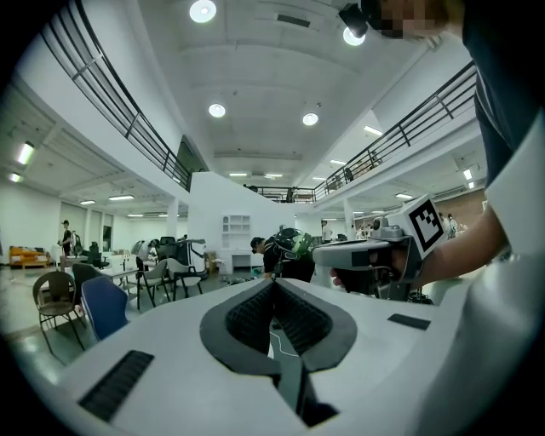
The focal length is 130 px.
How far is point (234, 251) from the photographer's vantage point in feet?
14.249

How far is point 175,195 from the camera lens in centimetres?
372.5

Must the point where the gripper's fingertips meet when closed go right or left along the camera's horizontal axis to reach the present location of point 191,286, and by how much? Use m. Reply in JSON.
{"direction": "left", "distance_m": 2.056}

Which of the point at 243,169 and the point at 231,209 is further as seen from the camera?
the point at 243,169

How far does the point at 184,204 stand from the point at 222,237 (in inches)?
84.62

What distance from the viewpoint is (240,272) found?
13.743 ft

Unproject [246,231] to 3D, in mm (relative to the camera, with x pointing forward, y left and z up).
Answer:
(4791, 994, -581)

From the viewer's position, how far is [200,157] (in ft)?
19.900

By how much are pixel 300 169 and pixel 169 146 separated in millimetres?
8723

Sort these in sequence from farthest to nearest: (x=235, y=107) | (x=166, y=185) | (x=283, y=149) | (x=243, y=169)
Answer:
(x=243, y=169) > (x=283, y=149) > (x=235, y=107) > (x=166, y=185)

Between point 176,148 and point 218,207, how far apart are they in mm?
2856

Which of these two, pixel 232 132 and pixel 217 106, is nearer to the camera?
pixel 217 106

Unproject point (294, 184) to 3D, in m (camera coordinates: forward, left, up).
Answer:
(11.094, -1.891, 2.792)

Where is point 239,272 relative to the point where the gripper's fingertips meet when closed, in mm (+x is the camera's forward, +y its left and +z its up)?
(4200, 1189, -1960)

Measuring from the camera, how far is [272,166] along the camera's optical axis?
939.2 cm

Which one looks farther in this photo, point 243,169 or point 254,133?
point 243,169

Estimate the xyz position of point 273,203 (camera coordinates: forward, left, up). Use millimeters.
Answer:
(5359, -41, 502)

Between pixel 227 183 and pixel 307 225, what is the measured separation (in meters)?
5.007

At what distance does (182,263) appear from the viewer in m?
3.024

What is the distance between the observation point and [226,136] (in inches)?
242.48

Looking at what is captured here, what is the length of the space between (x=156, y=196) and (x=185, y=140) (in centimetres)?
345.8

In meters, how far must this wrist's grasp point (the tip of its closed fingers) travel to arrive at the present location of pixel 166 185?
4.494

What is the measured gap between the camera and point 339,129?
4938mm

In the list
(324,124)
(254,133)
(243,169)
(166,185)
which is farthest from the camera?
(243,169)

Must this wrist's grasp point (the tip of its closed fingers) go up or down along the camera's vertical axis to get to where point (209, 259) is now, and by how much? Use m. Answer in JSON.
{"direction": "down", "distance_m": 1.373}

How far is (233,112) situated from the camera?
15.399 ft

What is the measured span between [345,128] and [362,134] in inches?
76.53
